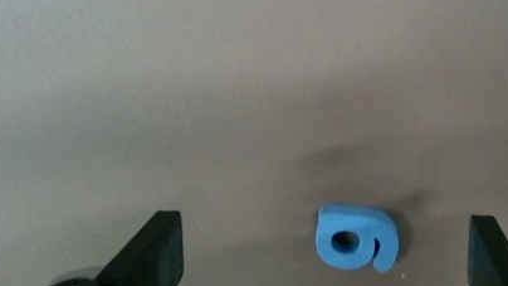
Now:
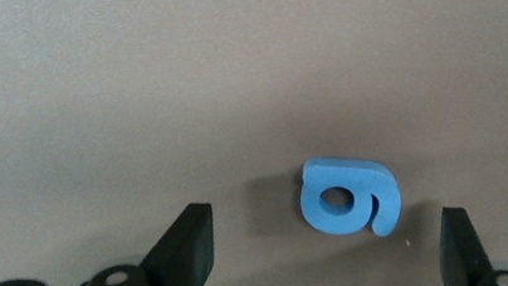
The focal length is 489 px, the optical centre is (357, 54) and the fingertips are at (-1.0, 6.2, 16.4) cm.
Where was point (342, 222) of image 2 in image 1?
[348, 259]
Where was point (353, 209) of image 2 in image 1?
[358, 250]
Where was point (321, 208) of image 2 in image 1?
[331, 247]
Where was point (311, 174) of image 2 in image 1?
[325, 219]
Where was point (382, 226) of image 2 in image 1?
[382, 263]
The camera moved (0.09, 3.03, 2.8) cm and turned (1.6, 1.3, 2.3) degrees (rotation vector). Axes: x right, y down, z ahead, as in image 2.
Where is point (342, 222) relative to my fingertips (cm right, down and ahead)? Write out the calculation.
Same point in image 1: (348, 259)
Lens distortion: small
Without the rotation = (348, 259) rotated by (-1.6, -1.3, -2.3) degrees = (345, 276)
Disparity in y = 276 - 222 = 54 px
Pixels from centre = 276 - 54 = 222 px
Depth = (focal length * move down - pixels from centre * move ahead) / disparity = (489 * 3.03 - 222 * 2.8) / 54 = (1481.67 - 621.6) / 54 = 860.07 / 54 = 15.9 cm
Right of the camera = (x - centre x) * depth / focal length = (342 - 357) * 15.9 / 489 = -0.5 cm
Down from the camera = (y - centre y) * depth / focal length = (222 - 54) * 15.9 / 489 = 5.5 cm
From the fingertips = (right, down, depth) - fingertips = (-0.5, 5.5, 15.9) - (-1.0, 6.2, 16.4) = (0.5, -0.7, -0.5) cm
Is that point where the fingertips would close? yes
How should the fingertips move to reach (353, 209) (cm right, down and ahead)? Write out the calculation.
Same point in image 1: (358, 250)
Lens distortion: small
Without the rotation = (358, 250) rotated by (-1.6, -1.3, -2.3) degrees = (355, 266)
Disparity in y = 266 - 209 = 57 px
Pixels from centre = 266 - 54 = 212 px
Depth = (focal length * move down - pixels from centre * move ahead) / disparity = (489 * 3.03 - 212 * 2.8) / 57 = (1481.67 - 593.6) / 57 = 888.07 / 57 = 15.6 cm
Right of the camera = (x - centre x) * depth / focal length = (353 - 357) * 15.6 / 489 = -0.1 cm
Down from the camera = (y - centre y) * depth / focal length = (209 - 54) * 15.6 / 489 = 4.9 cm
From the fingertips = (right, down, depth) - fingertips = (-0.1, 4.9, 15.6) - (-1.0, 6.2, 16.4) = (0.9, -1.3, -0.8) cm
Is that point where the fingertips would close? maybe
